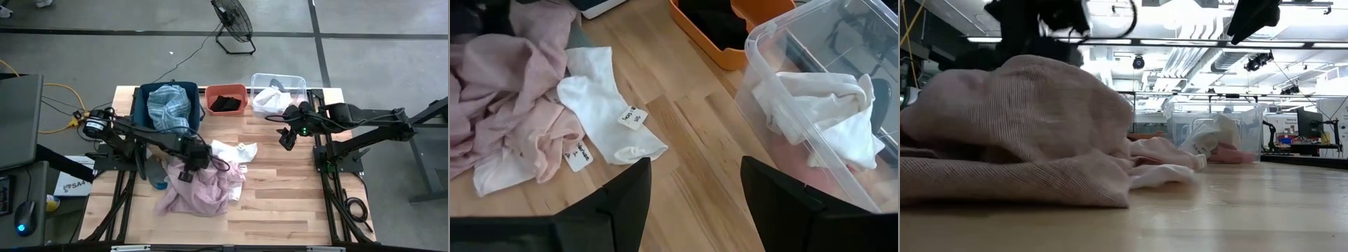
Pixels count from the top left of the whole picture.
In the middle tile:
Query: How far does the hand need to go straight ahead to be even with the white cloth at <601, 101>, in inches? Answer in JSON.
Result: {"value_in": 10.2}
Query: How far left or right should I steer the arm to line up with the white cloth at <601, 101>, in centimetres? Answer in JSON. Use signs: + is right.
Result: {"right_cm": -13.6}
